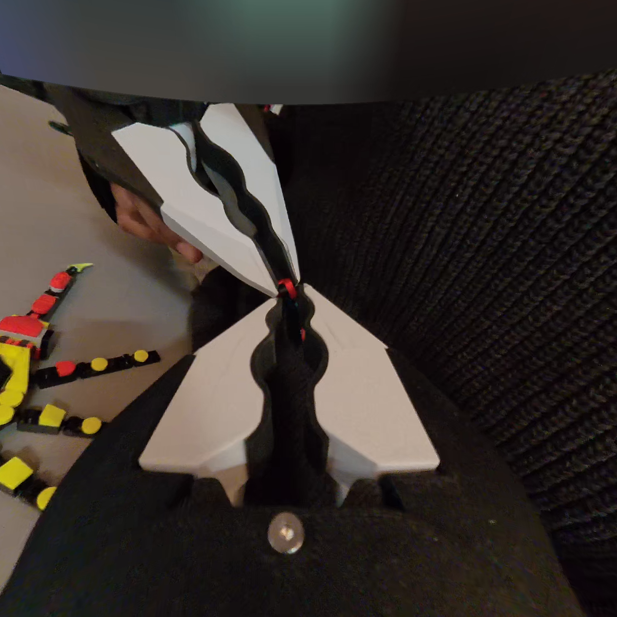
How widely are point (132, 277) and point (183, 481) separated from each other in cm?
23.3

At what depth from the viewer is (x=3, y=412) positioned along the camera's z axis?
0.116 meters

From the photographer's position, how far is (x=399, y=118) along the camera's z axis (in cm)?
15.4

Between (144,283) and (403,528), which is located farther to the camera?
(144,283)

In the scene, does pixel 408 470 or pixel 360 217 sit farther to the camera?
pixel 360 217

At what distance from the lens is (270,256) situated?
6.10 inches

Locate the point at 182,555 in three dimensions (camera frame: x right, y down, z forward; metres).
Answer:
(-0.020, 0.038, 0.044)

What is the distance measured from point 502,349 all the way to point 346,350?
0.209 feet

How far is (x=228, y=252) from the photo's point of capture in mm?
139

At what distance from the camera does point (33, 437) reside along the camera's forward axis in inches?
5.15

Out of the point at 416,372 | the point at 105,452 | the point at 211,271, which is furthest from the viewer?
the point at 211,271

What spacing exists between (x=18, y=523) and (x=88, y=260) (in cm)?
18.5

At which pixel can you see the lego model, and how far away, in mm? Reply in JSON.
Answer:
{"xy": [1, 374], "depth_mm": 124}

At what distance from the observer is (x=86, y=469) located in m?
0.059

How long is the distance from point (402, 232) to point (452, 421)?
0.097 meters

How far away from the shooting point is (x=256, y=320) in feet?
0.359

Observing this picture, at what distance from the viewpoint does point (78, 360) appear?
0.557 feet

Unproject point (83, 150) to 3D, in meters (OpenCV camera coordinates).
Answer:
(-0.096, -0.067, 0.129)
